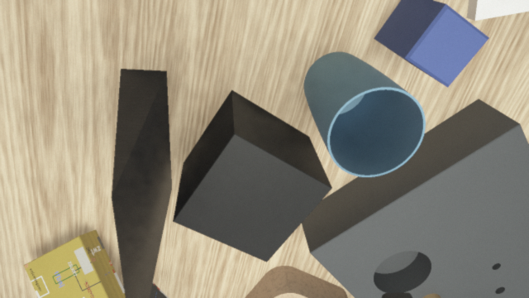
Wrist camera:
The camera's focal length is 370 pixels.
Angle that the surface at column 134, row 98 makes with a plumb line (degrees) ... 0 deg
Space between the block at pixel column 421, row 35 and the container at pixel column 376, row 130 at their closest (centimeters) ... 1.1 cm
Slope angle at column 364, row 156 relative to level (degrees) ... 89 deg
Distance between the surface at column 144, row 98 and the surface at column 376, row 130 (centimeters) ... 12.3 cm
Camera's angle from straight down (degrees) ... 29 deg
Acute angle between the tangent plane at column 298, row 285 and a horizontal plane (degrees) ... 90 deg
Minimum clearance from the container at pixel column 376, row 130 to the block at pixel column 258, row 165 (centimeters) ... 1.5 cm
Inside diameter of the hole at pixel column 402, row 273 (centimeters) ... 4.1 cm
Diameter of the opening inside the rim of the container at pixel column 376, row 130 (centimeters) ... 4.3 cm
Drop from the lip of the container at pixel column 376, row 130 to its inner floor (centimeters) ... 6.6 cm
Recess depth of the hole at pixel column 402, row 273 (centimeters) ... 1.9 cm
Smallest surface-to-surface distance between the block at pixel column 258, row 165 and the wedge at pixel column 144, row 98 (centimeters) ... 0.8 cm
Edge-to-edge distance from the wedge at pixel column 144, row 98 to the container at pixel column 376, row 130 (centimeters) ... 7.8 cm
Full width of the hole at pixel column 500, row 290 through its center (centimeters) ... 0.7 cm
